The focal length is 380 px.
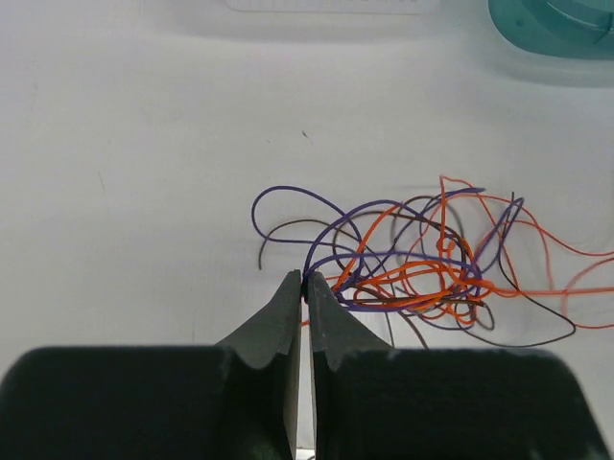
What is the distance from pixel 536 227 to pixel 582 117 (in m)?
0.114

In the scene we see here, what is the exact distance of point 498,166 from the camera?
1.095 feet

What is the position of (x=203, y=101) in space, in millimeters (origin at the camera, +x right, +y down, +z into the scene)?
(-85, -126, 344)

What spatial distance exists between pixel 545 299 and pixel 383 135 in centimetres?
20.6

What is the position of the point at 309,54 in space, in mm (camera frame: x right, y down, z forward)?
(12, -171, 346)

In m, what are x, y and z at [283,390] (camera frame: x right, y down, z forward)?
(-0.002, 0.027, 0.067)

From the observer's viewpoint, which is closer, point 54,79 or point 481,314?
point 481,314

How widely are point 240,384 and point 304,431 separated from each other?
0.315 metres

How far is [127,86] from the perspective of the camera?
34.7 cm

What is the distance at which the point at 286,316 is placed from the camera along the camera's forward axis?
9.7 centimetres

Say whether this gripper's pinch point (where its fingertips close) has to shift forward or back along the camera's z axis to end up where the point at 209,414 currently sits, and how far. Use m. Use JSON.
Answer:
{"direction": "back", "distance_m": 0.116}

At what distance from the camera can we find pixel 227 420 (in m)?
0.040

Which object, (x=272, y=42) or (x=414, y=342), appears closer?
(x=414, y=342)

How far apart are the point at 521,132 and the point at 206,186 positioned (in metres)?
0.292

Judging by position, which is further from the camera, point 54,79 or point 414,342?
point 54,79

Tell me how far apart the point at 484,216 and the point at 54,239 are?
385mm

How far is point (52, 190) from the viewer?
34.1cm

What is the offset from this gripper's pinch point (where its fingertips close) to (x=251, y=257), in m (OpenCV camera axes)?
(-0.038, 0.000, 0.182)

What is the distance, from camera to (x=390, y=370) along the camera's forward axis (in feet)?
0.103

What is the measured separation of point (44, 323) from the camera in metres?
0.331

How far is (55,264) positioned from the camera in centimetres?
33.5

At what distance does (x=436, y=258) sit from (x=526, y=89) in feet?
0.594

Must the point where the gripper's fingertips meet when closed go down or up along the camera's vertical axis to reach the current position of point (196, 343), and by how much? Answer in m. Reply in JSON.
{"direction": "down", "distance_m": 0.075}

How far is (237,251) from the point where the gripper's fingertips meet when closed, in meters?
0.189

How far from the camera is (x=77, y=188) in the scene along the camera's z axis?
0.340m
